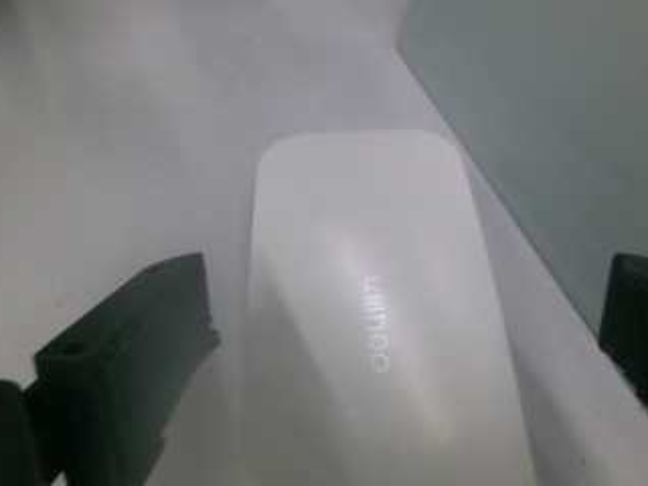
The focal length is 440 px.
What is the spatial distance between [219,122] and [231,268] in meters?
0.062

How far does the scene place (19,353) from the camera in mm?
136

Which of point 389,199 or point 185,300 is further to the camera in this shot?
point 389,199

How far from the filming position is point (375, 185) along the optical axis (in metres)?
0.124

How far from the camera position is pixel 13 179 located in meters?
0.164

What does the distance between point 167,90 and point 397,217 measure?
115 mm

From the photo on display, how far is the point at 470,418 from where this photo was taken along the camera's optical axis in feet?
0.308

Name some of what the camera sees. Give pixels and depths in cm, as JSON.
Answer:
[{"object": "mouse", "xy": [373, 335], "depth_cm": 10.3}]

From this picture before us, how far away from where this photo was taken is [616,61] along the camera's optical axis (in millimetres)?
106

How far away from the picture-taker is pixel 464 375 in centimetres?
9.7

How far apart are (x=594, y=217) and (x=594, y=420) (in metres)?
0.055

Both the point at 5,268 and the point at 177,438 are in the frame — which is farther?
the point at 5,268

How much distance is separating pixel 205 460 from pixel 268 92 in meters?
0.131

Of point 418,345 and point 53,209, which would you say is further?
point 53,209

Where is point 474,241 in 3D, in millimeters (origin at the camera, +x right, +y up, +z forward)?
(40, 0, 112)

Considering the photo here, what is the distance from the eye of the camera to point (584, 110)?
0.115 m

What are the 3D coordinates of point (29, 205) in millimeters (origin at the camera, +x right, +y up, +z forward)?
(-100, 13, 158)

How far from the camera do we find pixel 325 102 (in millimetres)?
172
